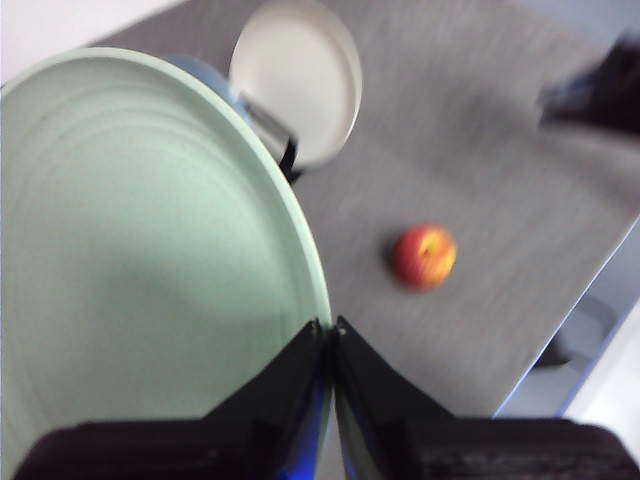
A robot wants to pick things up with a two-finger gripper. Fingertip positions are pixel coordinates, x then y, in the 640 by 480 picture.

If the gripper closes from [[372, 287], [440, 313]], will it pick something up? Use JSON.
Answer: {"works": false, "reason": "misses"}

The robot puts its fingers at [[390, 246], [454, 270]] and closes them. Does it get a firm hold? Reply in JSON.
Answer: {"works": true}

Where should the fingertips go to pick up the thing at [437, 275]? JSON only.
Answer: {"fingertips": [[386, 245], [456, 276]]}

